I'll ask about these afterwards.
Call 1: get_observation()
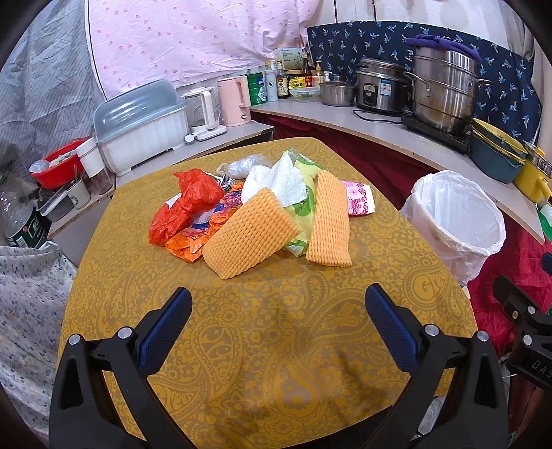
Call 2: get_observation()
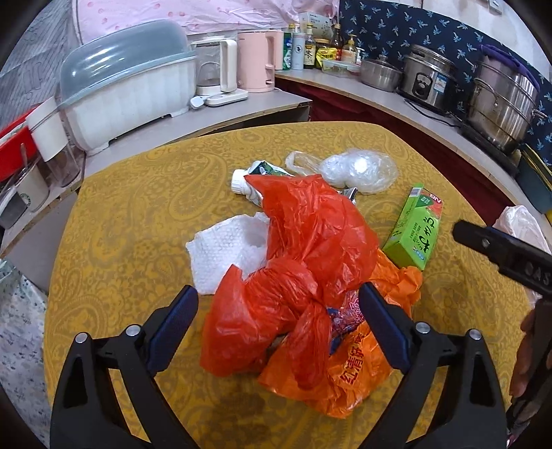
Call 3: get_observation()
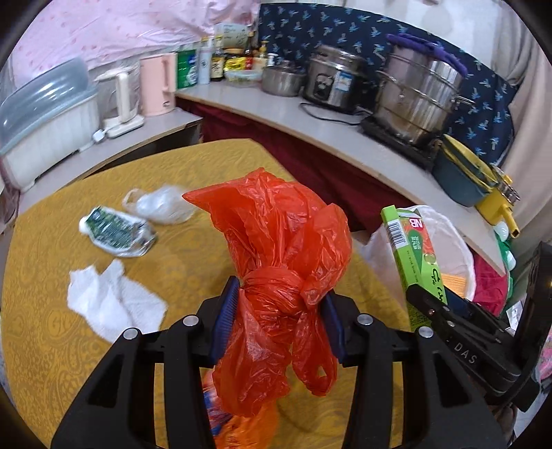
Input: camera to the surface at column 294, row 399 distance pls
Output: 6.5 inches
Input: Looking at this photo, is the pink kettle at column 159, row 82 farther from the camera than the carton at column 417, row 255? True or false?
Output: true
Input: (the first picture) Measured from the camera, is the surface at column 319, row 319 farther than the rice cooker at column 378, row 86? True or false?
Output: false
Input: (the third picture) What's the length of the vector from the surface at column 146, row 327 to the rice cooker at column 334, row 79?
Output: 34.0 inches
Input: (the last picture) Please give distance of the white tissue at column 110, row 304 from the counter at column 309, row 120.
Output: 25.7 inches
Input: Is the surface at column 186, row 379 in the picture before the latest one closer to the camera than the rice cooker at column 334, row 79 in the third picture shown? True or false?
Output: true
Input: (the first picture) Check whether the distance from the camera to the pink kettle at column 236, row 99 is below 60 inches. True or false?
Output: true
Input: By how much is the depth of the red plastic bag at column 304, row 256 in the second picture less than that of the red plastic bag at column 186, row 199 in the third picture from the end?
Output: 7.6 inches
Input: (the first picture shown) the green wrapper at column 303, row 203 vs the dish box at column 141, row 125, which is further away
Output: the dish box
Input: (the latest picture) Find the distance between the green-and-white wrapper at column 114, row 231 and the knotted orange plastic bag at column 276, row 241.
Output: 10.4 inches
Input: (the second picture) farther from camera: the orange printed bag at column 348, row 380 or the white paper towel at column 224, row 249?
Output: the white paper towel
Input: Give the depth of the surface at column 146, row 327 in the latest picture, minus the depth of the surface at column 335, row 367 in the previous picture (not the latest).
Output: 2.9 inches
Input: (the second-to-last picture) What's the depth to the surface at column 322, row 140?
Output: 13.7 inches
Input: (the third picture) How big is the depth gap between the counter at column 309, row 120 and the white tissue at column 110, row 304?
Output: 16.1 inches
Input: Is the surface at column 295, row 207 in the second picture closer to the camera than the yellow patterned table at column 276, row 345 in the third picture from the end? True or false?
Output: true
